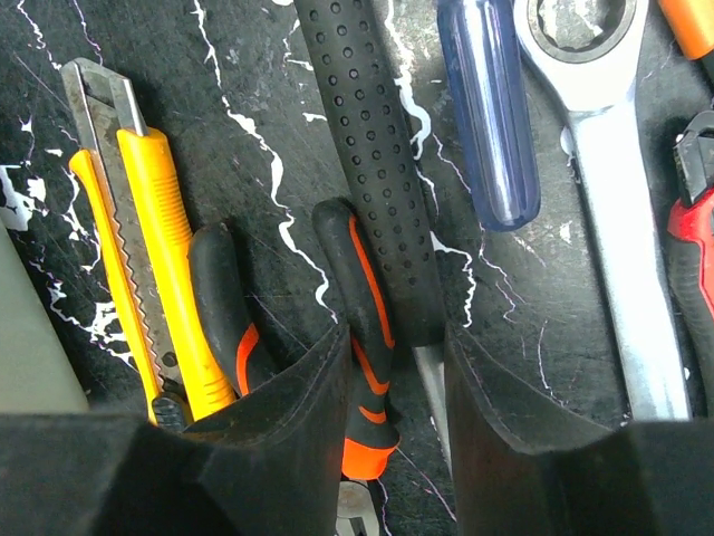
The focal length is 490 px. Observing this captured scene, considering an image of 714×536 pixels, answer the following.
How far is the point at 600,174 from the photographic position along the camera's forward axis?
12.8cm

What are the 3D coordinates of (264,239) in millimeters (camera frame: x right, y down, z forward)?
(-30, -9, 161)

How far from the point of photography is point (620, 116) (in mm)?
121

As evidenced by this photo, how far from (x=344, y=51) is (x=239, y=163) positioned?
0.164ft

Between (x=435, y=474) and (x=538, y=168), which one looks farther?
(x=435, y=474)

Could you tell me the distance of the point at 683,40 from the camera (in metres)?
0.114

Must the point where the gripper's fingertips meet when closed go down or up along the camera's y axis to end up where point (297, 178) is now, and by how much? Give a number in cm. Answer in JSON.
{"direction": "up", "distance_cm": 4.7}

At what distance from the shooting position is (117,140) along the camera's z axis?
0.142m

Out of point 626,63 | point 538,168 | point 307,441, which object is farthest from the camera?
point 538,168

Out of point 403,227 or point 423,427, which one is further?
point 423,427

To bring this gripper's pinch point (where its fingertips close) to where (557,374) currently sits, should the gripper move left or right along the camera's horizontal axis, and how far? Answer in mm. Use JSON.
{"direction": "right", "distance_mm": 61}

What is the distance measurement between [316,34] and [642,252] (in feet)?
0.356

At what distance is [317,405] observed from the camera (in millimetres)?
89

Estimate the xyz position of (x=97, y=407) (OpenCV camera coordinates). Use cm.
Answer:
(-10.2, 5.5, 20.0)

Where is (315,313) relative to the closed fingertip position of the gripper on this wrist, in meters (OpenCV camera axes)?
(-0.021, -0.004, 0.018)

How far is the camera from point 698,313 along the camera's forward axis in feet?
0.419

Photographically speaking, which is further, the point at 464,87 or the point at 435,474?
the point at 435,474

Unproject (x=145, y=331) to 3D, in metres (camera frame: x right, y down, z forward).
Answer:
(-0.069, 0.021, 0.165)

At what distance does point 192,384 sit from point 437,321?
0.085 m

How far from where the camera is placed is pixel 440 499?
0.185 metres

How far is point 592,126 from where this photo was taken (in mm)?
123

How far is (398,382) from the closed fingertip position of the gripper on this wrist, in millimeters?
31

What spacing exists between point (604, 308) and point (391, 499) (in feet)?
0.362

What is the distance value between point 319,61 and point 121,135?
6.0 cm

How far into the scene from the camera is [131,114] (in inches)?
5.54

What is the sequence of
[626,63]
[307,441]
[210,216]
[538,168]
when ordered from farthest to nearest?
[210,216] → [538,168] → [626,63] → [307,441]
